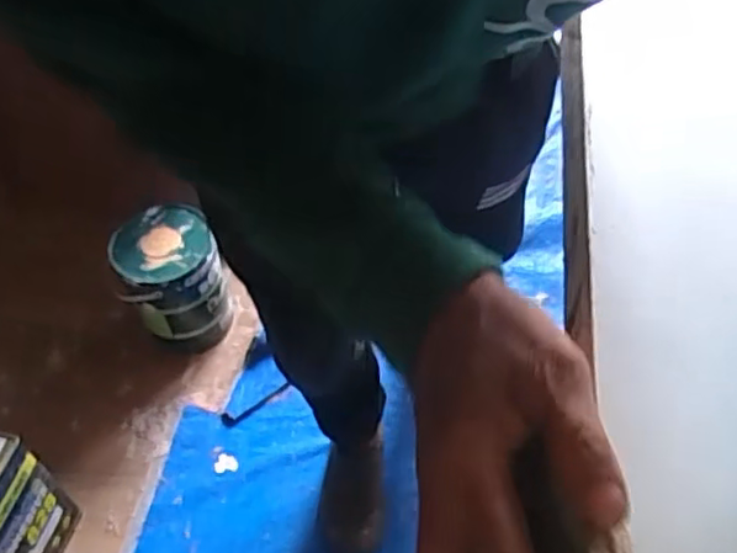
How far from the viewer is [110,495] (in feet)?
4.283

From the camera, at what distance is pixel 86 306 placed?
149.9cm

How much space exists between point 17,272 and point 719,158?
4.483 ft

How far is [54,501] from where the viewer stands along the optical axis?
3.895 feet

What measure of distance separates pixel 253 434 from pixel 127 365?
0.306 m

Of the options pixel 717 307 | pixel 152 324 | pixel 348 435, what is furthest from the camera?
pixel 152 324

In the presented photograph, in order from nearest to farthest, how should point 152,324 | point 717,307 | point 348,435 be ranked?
point 717,307, point 348,435, point 152,324

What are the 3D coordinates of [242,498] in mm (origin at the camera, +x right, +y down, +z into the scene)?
(-206, 362, 1260)

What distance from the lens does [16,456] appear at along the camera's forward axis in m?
1.083

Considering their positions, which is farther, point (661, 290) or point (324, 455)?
point (324, 455)

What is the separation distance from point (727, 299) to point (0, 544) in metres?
1.060

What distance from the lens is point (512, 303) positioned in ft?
1.042

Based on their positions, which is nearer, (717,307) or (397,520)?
(717,307)

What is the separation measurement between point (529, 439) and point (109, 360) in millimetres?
1301

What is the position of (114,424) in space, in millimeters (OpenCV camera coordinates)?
(-461, 269, 1414)

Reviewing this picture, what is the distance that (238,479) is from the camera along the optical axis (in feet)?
4.208

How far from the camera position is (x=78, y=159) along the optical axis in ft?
4.979

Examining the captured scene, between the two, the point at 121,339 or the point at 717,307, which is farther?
the point at 121,339

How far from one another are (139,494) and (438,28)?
1.107m

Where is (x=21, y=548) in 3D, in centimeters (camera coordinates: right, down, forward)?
(-50.2, 39.5, 112.2)

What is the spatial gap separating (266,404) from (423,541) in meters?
1.090

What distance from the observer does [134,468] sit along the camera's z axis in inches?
52.24

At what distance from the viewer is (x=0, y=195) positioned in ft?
4.701
